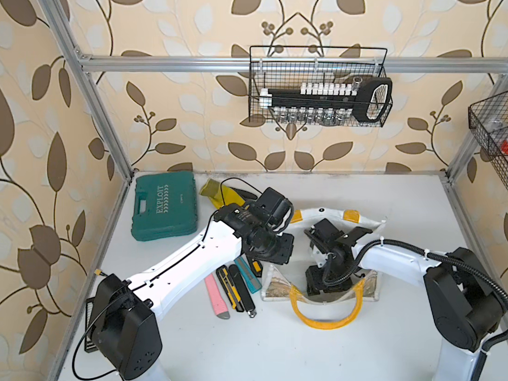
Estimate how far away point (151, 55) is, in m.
0.939
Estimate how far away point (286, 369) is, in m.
0.829
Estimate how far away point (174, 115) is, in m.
1.084
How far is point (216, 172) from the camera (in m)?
1.249
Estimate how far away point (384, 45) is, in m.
0.904
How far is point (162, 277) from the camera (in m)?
0.478
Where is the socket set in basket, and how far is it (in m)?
(365, 99), 0.845 m
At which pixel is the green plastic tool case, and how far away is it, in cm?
(164, 203), 108.1 cm
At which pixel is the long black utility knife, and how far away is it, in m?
(248, 305), 0.906 m
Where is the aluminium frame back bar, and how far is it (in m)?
(236, 64), 0.935 m
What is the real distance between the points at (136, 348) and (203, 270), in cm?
13.7
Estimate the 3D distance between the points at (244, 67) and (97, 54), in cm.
41.1
